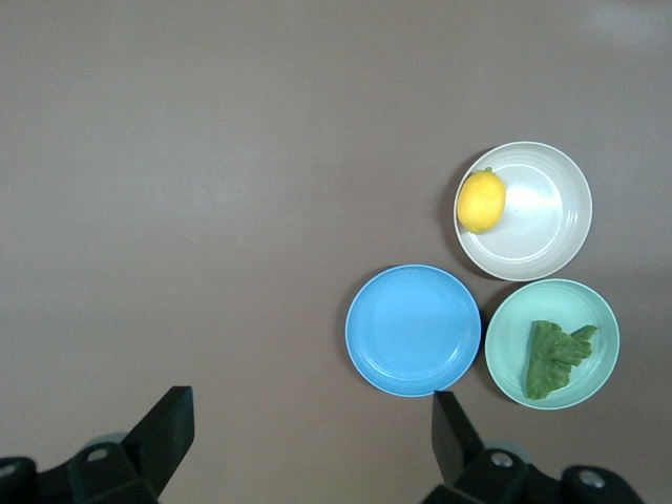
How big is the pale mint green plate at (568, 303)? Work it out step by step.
Physical size ≈ 19.5 cm
Opposite edges: (485, 344), (618, 344)
Size in the image = 618 - 485 = 133 px
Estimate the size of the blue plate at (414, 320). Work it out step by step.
Physical size ≈ 19.7 cm
Opposite edges: (345, 330), (480, 330)
Size in the image = 480 - 345 = 135 px
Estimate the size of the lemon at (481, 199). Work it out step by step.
Physical size ≈ 8.3 cm
Opposite edges: (481, 171), (481, 232)
Size in the image = 232 - 171 = 61 px
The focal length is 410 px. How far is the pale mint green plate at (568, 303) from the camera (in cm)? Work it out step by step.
Depth = focal length · physical size / size in the image = 410 · 19.5 / 133 = 60.1 cm
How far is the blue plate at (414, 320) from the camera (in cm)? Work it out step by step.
Depth = focal length · physical size / size in the image = 410 · 19.7 / 135 = 59.8 cm
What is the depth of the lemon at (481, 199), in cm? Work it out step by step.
Depth = focal length · physical size / size in the image = 410 · 8.3 / 61 = 55.8 cm
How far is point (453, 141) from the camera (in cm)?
59.2
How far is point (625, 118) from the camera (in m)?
0.587
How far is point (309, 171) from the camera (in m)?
0.598
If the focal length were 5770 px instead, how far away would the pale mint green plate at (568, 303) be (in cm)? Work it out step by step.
Depth = focal length · physical size / size in the image = 5770 · 19.5 / 133 = 846.0 cm
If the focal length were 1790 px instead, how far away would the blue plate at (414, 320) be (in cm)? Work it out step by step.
Depth = focal length · physical size / size in the image = 1790 · 19.7 / 135 = 261.2 cm
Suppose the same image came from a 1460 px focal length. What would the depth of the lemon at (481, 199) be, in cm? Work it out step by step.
Depth = focal length · physical size / size in the image = 1460 · 8.3 / 61 = 198.7 cm
